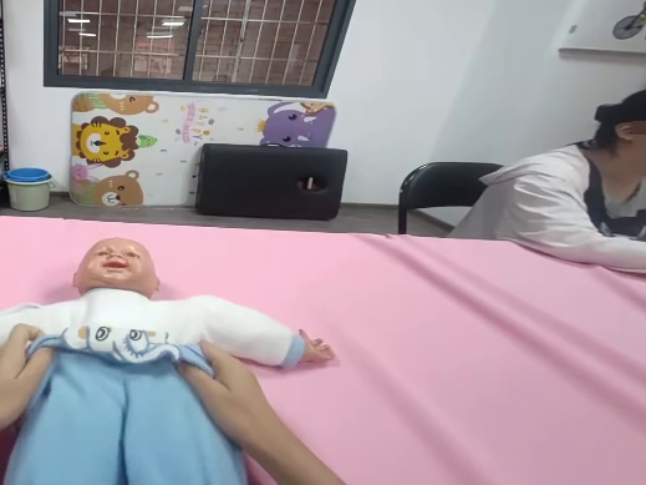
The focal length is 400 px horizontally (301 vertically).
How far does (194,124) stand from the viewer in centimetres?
225.2

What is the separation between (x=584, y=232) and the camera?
1.22 meters

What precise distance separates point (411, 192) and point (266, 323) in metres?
1.15

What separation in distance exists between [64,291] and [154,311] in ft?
0.55

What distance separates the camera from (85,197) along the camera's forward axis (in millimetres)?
2075

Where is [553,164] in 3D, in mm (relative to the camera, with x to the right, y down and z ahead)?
(520, -277, 1344)

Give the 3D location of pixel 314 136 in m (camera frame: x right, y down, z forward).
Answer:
(0.007, -0.875, 2.742)

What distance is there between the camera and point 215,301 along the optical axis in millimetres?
523

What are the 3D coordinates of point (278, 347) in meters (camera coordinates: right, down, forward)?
(-0.053, 0.160, 0.538)

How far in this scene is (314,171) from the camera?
278.3 centimetres

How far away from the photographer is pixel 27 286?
0.50 meters

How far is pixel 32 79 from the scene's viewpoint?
5.319ft

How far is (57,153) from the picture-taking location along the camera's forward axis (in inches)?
74.01

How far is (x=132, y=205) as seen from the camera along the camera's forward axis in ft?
7.46
